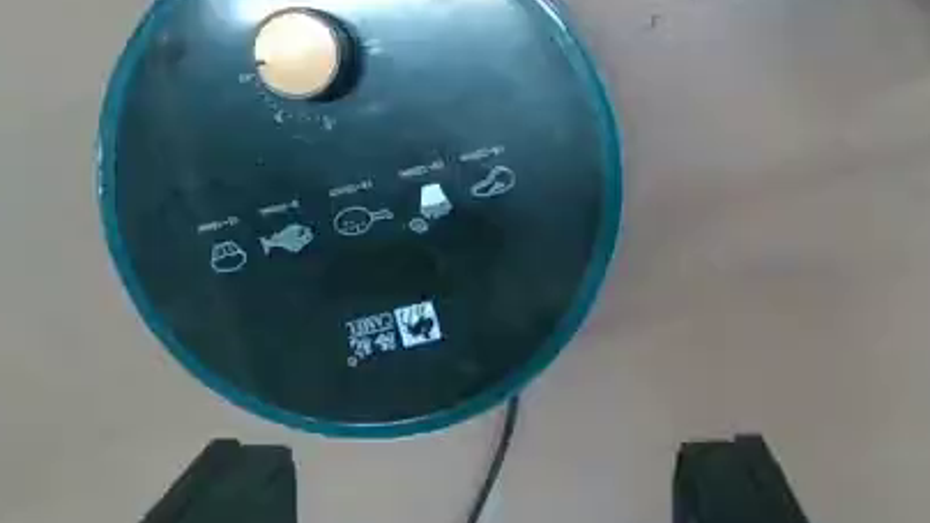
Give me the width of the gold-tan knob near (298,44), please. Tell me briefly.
Just about 33mm.

